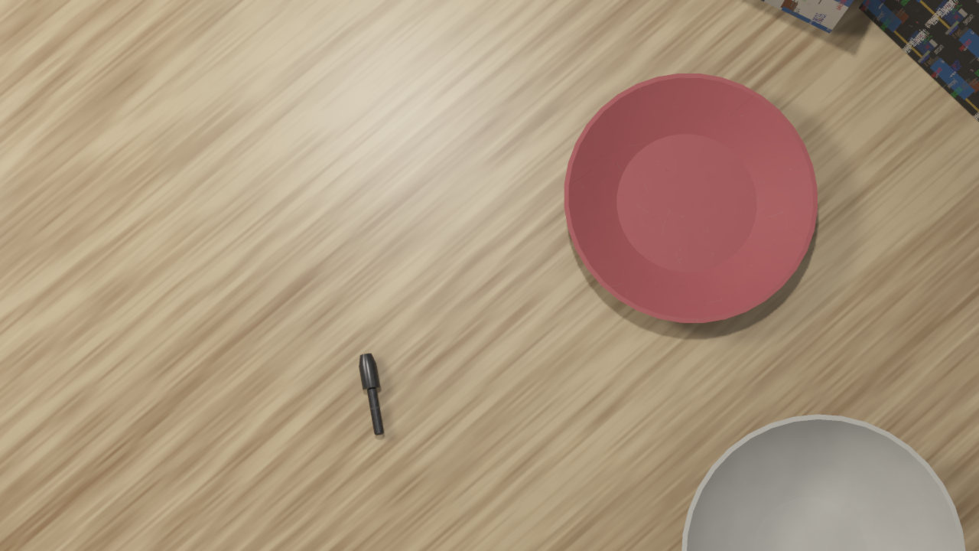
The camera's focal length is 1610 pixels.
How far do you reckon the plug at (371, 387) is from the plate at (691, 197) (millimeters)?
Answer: 239
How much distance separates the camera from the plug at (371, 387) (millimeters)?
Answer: 1017
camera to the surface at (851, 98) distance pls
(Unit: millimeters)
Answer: 1054
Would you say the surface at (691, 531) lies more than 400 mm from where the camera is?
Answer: Yes.
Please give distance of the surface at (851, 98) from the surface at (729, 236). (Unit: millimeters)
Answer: 124
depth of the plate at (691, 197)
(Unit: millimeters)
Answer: 1040
